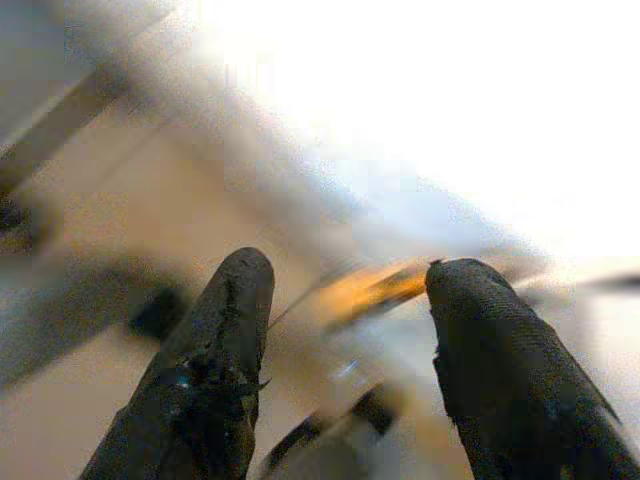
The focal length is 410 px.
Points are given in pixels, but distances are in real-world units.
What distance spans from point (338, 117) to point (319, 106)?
0.49 inches

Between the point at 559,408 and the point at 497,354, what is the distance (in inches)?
0.48

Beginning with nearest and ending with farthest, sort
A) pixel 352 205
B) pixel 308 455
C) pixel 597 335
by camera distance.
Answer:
pixel 597 335 < pixel 352 205 < pixel 308 455

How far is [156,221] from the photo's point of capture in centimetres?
88.7

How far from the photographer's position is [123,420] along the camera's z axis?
0.197 feet

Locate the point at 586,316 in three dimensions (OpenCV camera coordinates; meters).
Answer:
(0.076, 0.022, 0.114)

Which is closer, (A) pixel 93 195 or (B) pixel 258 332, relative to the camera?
(B) pixel 258 332

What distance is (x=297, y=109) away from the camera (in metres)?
0.190

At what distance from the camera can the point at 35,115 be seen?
951 millimetres

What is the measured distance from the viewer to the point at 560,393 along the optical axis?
0.061 meters

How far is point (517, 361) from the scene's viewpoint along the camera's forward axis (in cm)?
6.6

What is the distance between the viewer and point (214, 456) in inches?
2.43

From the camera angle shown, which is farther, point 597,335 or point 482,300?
point 597,335

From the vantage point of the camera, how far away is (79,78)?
37.38 inches

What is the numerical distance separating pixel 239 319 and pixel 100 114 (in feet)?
3.618

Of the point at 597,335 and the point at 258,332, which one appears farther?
the point at 597,335

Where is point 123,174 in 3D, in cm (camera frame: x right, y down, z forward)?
(-44.9, -14.4, 93.2)

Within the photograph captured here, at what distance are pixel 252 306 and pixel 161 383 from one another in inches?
0.88

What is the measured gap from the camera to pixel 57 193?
96.1 cm

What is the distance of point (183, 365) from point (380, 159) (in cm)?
11.8

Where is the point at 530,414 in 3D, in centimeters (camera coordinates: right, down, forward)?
(3.2, 2.7, 6.1)

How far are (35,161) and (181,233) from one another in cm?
46.5

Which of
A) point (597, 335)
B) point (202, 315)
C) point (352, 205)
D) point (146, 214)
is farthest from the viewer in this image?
point (146, 214)
